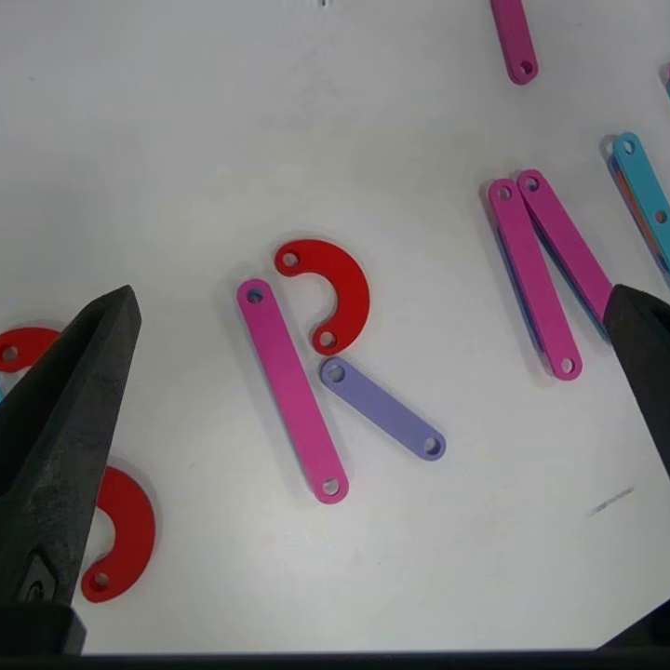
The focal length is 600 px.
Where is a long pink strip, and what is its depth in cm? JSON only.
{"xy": [519, 240], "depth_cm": 36.5}
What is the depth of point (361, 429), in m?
0.349
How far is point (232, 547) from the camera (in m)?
0.330
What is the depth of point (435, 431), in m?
0.353
